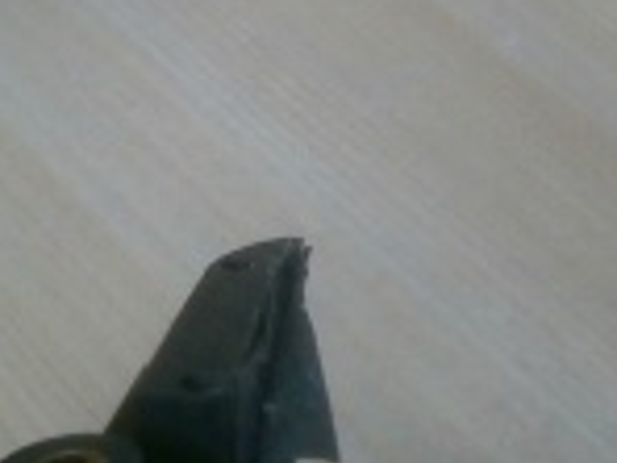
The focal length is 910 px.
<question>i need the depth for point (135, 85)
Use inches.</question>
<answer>7.4 inches</answer>
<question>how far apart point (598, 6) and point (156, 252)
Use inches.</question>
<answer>4.2 inches</answer>
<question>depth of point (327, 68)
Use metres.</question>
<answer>0.188 metres</answer>
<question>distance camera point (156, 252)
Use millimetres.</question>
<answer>173 millimetres</answer>
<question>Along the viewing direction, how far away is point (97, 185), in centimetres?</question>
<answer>17.9 centimetres</answer>
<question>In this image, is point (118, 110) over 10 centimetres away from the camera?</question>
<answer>yep</answer>
